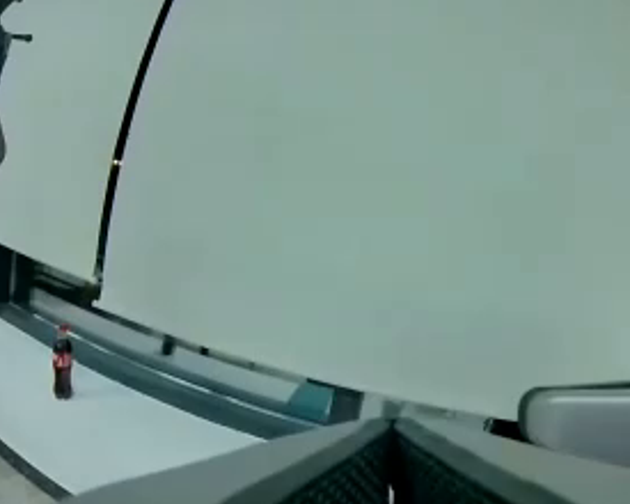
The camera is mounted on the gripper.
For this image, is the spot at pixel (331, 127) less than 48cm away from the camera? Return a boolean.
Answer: false
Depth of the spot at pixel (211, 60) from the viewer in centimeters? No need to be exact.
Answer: I'd estimate 96cm.
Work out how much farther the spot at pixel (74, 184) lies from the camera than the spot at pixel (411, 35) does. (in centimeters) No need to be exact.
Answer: Roughly 30cm.
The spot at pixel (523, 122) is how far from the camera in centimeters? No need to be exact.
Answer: The camera is 72cm from the spot at pixel (523, 122).
